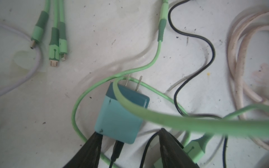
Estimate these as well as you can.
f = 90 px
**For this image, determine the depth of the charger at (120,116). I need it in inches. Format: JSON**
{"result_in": 3.4}

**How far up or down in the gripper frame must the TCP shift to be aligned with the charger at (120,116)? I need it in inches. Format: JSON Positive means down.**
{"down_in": -0.9}

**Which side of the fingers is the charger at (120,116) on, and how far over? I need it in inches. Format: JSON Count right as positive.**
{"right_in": -0.3}

